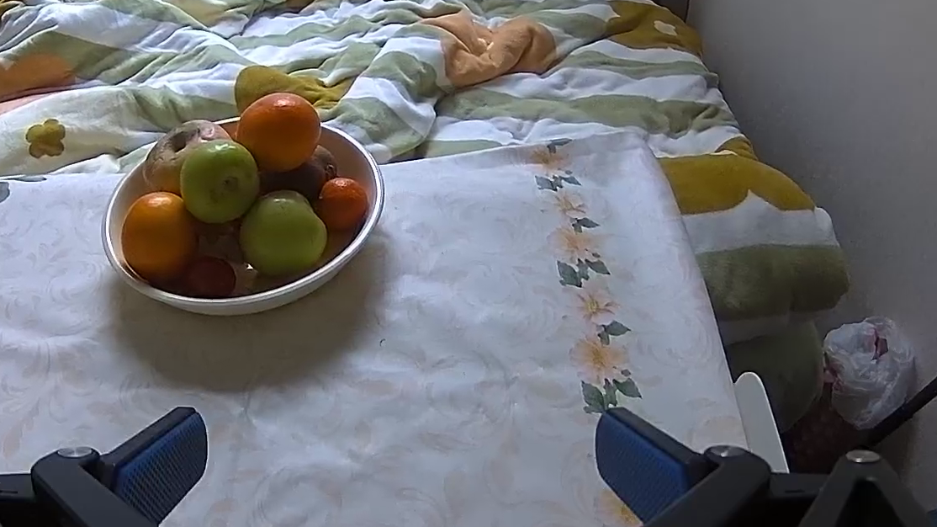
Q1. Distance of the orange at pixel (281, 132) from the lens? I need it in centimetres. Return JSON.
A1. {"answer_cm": 38.4}

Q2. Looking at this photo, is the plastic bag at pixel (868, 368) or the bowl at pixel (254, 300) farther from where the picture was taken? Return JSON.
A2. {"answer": "plastic bag"}

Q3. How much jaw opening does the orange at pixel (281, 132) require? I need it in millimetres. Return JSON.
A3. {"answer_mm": 49}

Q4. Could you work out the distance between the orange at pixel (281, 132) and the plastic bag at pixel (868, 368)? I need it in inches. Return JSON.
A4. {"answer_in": 30.2}

